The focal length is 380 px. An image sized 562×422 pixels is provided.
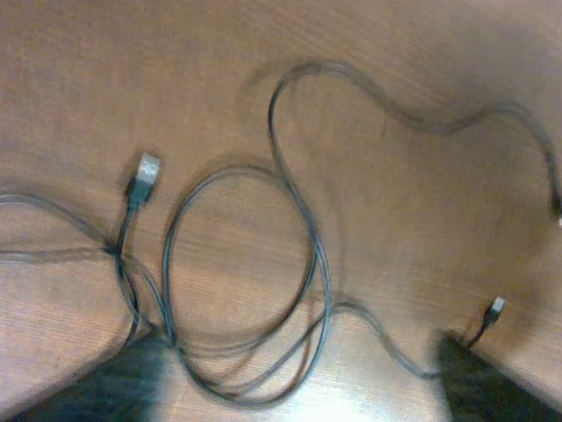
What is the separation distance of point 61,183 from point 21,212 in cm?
2.9

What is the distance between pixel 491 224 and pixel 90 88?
0.329 m

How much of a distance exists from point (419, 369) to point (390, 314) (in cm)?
5.8

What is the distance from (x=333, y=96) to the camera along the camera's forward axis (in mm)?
288

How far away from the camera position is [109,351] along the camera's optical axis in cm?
25.9

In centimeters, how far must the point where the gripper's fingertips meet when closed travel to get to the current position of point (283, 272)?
18.9

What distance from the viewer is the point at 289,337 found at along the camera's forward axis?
0.286m

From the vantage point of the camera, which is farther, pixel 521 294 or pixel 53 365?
pixel 521 294

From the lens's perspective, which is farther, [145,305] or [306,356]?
[306,356]

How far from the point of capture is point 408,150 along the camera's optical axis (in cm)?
30.3

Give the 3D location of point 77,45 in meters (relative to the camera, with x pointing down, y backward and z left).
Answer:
(-0.105, -0.249, 0.128)

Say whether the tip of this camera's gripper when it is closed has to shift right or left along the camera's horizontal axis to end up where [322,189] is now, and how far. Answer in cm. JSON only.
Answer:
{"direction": "right", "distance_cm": 2.6}

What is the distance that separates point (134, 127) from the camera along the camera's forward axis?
0.847ft

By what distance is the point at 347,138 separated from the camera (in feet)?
0.954

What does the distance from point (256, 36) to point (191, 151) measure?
95 mm

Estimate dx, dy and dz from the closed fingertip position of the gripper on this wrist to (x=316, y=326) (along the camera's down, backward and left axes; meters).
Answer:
(0.055, -0.196, -0.021)

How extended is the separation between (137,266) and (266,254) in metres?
0.087

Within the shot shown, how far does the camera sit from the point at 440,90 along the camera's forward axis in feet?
1.011

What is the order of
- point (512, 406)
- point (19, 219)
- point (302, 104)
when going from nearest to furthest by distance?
point (512, 406) → point (19, 219) → point (302, 104)

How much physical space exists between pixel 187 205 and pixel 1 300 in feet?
0.408

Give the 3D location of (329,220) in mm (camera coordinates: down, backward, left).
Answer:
(8, -290, -38)

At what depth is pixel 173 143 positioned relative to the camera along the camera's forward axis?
264mm

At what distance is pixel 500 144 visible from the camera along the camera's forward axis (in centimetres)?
32.3

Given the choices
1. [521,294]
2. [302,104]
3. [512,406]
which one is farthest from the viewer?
[521,294]

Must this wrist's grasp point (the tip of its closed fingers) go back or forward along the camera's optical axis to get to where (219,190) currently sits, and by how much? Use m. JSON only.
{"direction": "forward", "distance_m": 0.177}

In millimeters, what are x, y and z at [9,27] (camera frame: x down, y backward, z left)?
(-111, -242, 163)

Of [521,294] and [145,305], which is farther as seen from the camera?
[521,294]
